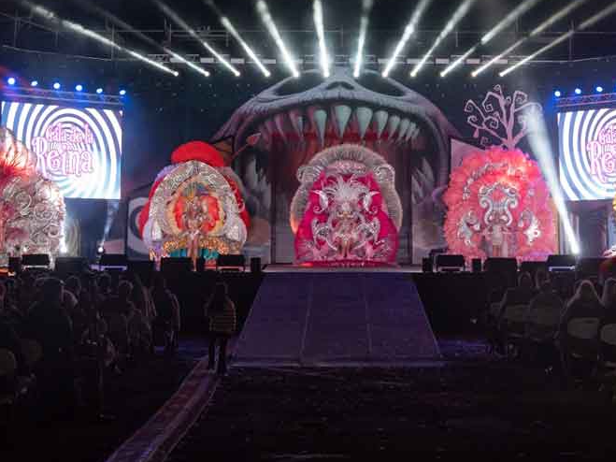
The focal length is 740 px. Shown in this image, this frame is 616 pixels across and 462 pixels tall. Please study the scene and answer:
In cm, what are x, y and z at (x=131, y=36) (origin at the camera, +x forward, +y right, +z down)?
(1942, -456, -505)

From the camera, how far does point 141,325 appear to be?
28.9ft

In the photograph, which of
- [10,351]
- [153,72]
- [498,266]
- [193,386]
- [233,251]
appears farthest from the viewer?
[153,72]

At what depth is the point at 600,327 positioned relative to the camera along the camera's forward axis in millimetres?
7046

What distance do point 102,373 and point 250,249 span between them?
13.3 meters

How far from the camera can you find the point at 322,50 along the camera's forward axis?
1904 cm

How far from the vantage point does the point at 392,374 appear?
8801 mm

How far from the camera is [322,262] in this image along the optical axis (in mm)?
18244

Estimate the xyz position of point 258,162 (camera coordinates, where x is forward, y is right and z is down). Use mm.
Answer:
(19969, -1319, -1849)

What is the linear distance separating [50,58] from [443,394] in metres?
15.2

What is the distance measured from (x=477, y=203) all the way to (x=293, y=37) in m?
6.53

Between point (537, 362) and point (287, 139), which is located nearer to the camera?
point (537, 362)

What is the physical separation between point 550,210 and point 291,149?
6973mm

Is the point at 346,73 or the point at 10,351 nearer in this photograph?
the point at 10,351

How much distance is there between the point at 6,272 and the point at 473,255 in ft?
34.4

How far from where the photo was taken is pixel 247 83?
1991 centimetres

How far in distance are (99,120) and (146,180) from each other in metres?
1.97

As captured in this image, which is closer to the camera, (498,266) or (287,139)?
(498,266)

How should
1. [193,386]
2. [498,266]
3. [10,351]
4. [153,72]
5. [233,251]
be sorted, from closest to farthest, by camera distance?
[10,351]
[193,386]
[498,266]
[233,251]
[153,72]

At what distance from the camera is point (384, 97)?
19521 mm

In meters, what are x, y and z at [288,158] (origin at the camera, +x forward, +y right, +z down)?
(20.03, -0.52, -1.96)

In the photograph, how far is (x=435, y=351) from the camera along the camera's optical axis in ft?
33.0

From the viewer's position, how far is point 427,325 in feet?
36.6
